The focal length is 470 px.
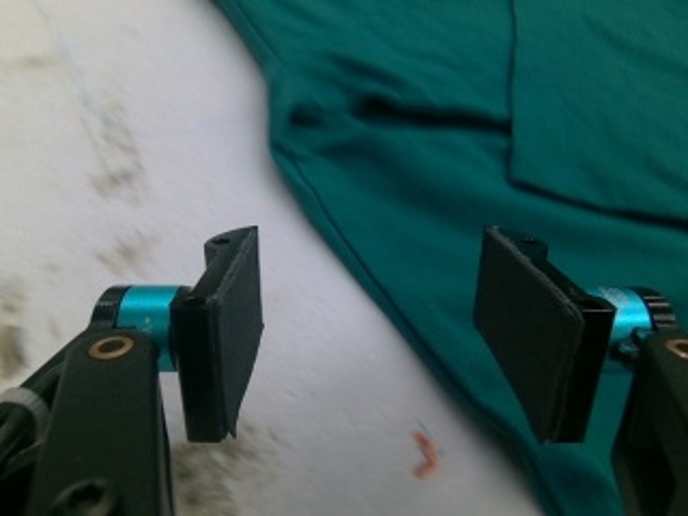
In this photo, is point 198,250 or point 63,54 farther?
point 63,54

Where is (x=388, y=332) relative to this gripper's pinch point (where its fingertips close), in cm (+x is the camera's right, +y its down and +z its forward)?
(0.7, 1.5, 2.7)

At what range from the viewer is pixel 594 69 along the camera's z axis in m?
0.254

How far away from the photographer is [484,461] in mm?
120

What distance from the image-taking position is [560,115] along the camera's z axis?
0.220m

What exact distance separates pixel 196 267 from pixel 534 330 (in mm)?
103

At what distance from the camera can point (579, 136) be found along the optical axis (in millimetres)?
210

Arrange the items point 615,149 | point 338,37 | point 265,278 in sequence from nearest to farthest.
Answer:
1. point 265,278
2. point 615,149
3. point 338,37

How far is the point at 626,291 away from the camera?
0.277 feet

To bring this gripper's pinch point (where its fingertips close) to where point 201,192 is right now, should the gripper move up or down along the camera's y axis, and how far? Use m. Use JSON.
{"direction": "up", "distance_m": 0.032}

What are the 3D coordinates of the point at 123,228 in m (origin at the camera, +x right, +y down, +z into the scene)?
(-0.074, -0.010, 0.154)

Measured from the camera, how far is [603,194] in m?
0.186

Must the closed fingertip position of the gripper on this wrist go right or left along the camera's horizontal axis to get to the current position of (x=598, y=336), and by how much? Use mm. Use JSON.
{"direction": "right", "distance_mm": 34}

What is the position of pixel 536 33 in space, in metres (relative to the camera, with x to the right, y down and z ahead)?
(0.113, -0.132, 0.277)

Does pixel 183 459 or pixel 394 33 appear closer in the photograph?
pixel 183 459

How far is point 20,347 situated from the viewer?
0.124 metres

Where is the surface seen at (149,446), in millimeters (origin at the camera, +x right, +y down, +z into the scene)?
(-22, 21, 51)

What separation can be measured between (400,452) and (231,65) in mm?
195

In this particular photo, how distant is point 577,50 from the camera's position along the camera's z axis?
0.878 ft

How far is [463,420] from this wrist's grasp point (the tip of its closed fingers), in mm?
46

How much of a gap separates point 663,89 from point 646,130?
4.7cm

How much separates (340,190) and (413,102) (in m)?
0.061

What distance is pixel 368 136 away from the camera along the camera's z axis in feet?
0.617

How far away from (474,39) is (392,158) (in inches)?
5.05

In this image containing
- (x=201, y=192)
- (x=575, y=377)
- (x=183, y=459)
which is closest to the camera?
(x=575, y=377)

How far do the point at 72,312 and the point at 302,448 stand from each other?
7.7cm

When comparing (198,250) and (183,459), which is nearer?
(183,459)
